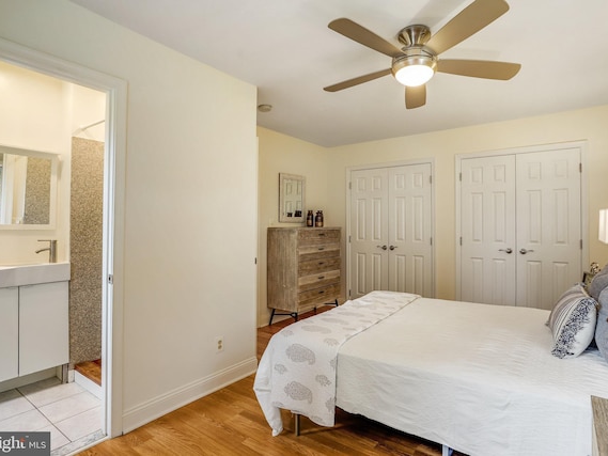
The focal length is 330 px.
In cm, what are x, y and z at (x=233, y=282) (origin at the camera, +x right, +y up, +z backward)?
(-56, -44, -272)

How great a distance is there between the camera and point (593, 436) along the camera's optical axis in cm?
88

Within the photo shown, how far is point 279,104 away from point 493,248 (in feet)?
9.31

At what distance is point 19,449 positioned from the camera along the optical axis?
6.33 feet

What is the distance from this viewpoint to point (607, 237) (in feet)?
8.06

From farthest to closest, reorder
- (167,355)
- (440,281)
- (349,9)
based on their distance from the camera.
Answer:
1. (440,281)
2. (167,355)
3. (349,9)

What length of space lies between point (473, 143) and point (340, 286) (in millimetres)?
2501

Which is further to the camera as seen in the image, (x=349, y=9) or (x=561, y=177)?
(x=561, y=177)

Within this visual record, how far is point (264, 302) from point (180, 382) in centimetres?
180

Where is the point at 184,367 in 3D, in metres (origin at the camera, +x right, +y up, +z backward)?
(-0.82, -0.97, -2.36)

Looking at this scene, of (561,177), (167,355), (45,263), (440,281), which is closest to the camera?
(167,355)

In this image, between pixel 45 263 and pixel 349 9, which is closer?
pixel 349 9

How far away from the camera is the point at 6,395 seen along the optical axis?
248cm

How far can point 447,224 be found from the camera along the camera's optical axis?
4050 millimetres

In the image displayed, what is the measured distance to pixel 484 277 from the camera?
379cm

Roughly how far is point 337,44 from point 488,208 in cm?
271

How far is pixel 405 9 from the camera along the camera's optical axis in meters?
1.77

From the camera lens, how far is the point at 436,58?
1.93 meters

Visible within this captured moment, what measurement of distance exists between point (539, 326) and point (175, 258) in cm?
243

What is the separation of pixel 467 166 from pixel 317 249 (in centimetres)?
206

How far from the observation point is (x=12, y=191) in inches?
106

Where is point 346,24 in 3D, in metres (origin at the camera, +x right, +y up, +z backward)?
(0.20, 0.96, -1.56)

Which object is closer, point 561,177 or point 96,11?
point 96,11
